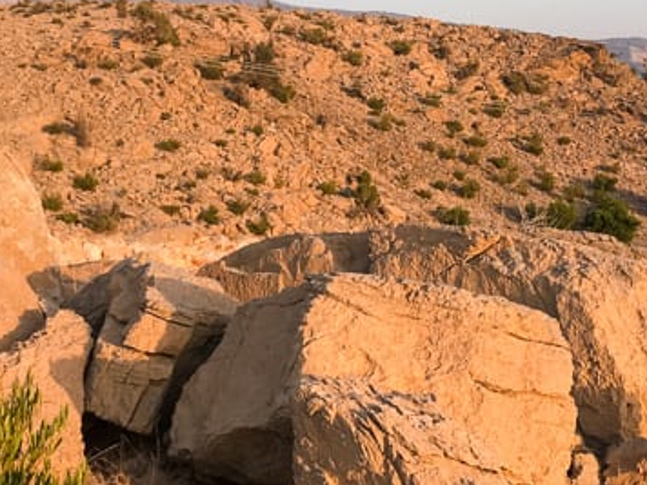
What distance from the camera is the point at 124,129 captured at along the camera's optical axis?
3174 centimetres

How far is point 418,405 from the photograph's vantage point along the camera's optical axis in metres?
6.05

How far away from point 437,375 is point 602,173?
3355 centimetres

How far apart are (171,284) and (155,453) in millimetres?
1334

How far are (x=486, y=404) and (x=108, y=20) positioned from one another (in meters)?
37.6

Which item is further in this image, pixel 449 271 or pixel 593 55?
pixel 593 55

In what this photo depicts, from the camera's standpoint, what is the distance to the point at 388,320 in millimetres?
7122

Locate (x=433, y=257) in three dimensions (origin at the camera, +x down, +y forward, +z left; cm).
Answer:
(12, 909, -98)

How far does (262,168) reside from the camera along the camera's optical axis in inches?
1243

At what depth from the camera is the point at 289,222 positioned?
2866cm

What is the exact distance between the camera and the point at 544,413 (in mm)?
6930

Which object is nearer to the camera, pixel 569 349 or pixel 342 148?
pixel 569 349

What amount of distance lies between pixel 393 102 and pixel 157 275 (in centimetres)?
3353

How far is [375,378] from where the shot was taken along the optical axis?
6.82 metres

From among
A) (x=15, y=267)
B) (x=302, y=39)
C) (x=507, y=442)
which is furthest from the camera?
(x=302, y=39)

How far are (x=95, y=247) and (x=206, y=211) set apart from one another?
211 inches

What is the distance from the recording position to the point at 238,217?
92.3 feet

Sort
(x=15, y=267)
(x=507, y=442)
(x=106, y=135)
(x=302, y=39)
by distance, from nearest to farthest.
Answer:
(x=507, y=442) < (x=15, y=267) < (x=106, y=135) < (x=302, y=39)

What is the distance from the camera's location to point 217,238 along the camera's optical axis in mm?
25514

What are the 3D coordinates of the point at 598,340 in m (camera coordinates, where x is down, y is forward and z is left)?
(0.74, 7.81, -2.10)

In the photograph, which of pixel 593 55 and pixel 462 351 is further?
pixel 593 55

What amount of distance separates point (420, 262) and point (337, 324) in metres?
2.30

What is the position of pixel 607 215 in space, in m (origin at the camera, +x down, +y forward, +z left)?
(-0.88, 32.64, -9.17)
